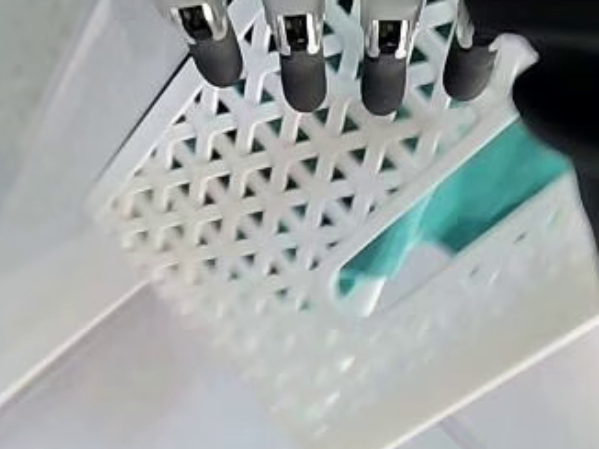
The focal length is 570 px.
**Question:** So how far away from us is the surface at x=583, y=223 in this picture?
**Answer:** Close to 20.2 centimetres.

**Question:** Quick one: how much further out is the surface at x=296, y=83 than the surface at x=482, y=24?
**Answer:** 10.4 centimetres more distance.

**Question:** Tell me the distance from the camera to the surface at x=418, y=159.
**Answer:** The surface at x=418, y=159 sits about 18.7 centimetres away.

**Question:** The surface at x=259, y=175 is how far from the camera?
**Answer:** Around 21.2 centimetres.

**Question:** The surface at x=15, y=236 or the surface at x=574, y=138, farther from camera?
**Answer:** The surface at x=15, y=236, it's more distant.

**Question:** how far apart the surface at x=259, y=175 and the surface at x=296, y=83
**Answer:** Straight line: 5.4 centimetres.

